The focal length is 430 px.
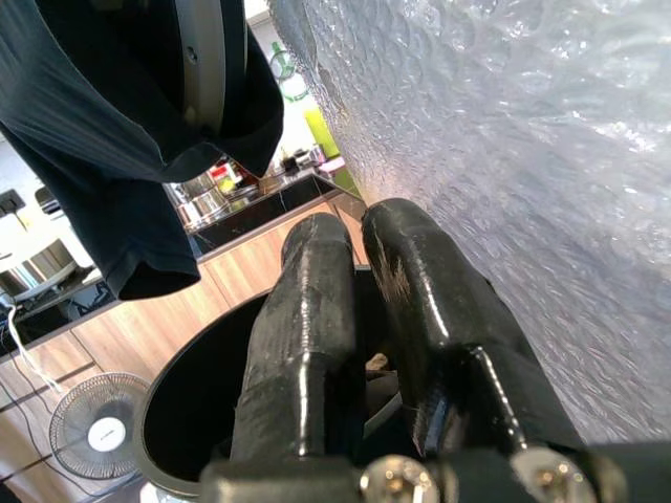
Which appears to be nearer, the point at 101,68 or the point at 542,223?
the point at 542,223

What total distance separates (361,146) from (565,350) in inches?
5.11

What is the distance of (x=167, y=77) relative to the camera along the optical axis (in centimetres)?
35.2

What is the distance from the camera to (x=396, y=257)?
0.072 m

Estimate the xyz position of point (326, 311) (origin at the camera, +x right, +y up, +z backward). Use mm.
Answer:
(-1, -10, -62)

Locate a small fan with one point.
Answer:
[95, 440]

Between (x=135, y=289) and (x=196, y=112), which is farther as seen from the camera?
(x=135, y=289)

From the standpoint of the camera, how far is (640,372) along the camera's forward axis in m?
0.100

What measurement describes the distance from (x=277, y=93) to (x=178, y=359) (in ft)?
0.964

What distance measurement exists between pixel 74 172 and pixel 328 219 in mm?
556

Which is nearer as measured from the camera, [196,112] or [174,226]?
[196,112]

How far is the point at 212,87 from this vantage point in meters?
0.338

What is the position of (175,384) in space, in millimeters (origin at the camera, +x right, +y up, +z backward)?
(-166, -144, -441)

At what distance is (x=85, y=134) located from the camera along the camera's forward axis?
42.8 centimetres

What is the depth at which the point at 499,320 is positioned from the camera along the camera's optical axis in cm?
6.3

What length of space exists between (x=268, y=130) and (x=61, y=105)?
20.6 cm

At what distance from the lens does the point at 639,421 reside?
0.363ft

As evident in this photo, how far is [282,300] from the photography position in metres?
0.066
